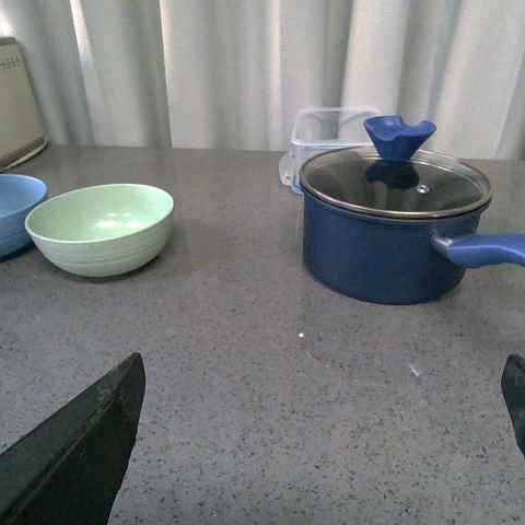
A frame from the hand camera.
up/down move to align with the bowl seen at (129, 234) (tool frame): Down: 0.091 meters.
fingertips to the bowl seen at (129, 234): 0.305 meters.
